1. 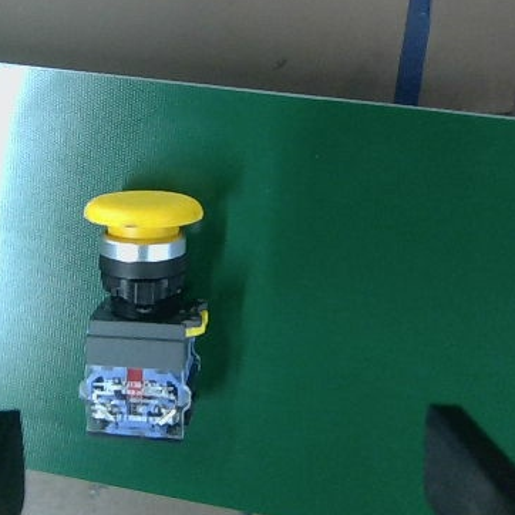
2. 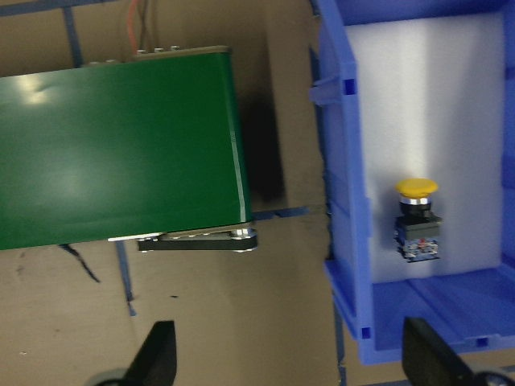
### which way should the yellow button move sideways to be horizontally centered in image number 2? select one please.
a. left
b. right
a. left

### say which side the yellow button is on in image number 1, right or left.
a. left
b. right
a. left

